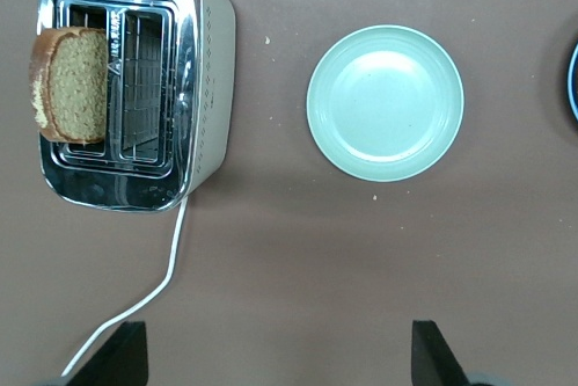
Relative to the gripper in the camera image, which side does the toaster occupy, right or left?
a) left
b) right
Answer:
a
From the camera's view, if a tape measure were pulled out from the gripper to reach the toaster, which way would it extend, right or left?
a) left
b) right
Answer:
a
